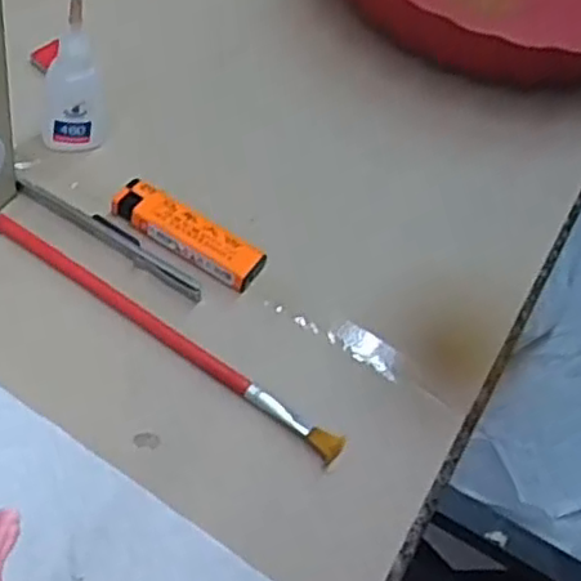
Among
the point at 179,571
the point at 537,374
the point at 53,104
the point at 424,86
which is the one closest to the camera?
the point at 179,571

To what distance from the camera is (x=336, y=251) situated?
0.48 m

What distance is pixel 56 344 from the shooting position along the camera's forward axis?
0.37 metres

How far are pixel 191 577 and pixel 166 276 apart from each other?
14.6 cm

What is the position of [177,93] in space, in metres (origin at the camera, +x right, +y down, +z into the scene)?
(-0.073, -0.126, 0.528)

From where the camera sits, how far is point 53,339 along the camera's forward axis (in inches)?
14.47

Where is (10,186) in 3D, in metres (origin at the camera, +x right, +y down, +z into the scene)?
(-0.138, -0.052, 0.396)

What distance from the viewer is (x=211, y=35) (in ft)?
1.70

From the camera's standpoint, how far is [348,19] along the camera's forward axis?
52.6 cm

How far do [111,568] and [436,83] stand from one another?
0.36 m

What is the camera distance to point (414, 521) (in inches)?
13.88

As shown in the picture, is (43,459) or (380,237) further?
(380,237)

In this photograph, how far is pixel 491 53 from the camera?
0.49 m

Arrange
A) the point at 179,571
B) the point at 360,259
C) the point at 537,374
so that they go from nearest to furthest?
the point at 179,571
the point at 360,259
the point at 537,374

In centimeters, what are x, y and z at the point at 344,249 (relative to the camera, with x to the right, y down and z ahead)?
(3.0, -2.3, 48.4)

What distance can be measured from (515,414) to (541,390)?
0.129ft

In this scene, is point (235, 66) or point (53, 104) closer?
point (53, 104)

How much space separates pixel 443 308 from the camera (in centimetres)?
44.7

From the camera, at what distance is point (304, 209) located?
19.48 inches

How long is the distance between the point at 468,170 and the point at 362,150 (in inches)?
2.49

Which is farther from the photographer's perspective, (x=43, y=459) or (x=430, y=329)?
(x=430, y=329)

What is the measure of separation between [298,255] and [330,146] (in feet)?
0.23

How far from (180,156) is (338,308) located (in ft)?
0.49
